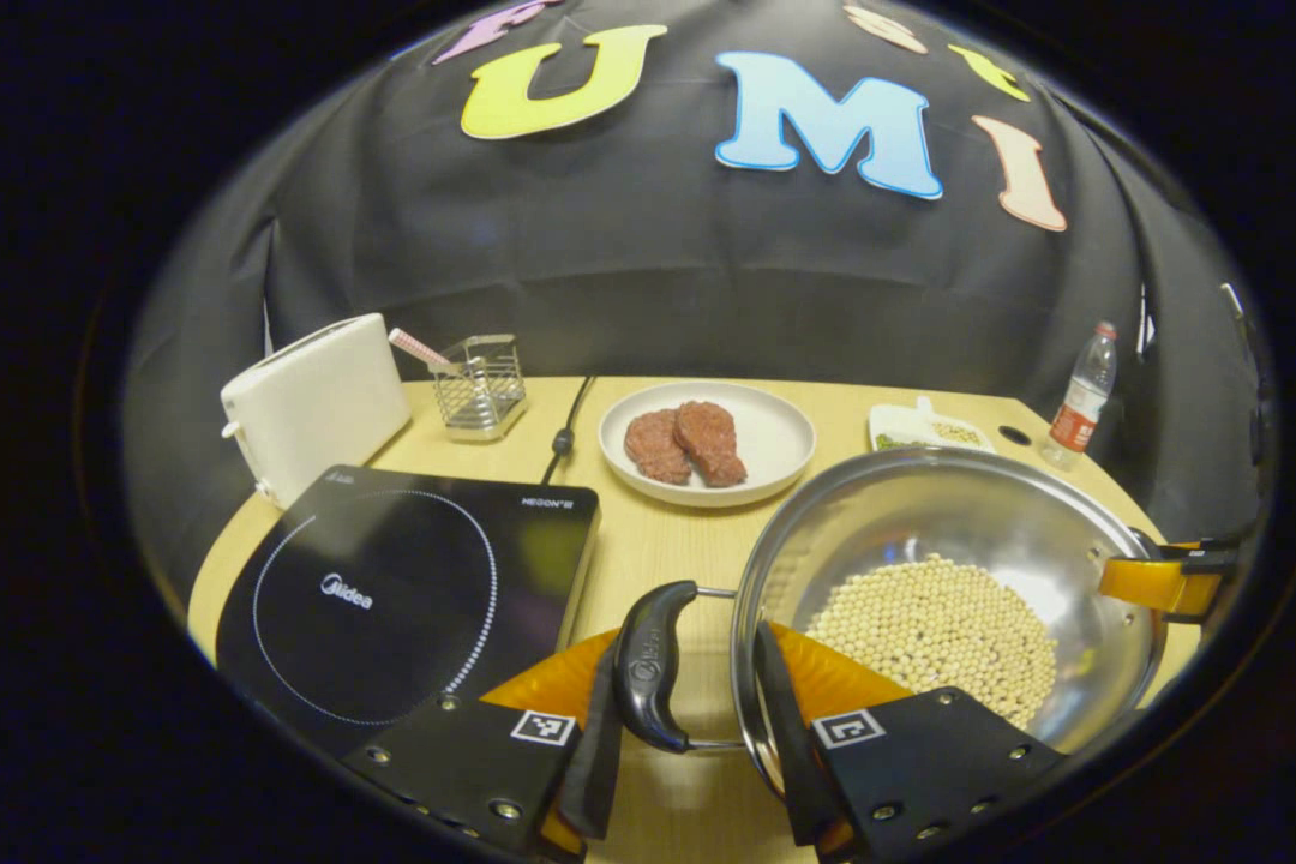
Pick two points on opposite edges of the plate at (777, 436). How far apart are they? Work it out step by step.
True size: about 21.5 cm
Edge pixels: (601, 444), (815, 444)
Size in the image = 815 - 601 = 214 px
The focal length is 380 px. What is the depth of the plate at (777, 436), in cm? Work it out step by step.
Depth = focal length * true size / size in the image = 380 * 21.5 / 214 = 38.2 cm
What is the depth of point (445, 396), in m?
0.380
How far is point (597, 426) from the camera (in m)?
0.438
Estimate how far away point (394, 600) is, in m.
0.147
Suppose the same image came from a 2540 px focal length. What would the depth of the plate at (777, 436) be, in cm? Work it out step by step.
Depth = focal length * true size / size in the image = 2540 * 21.5 / 214 = 255.2 cm
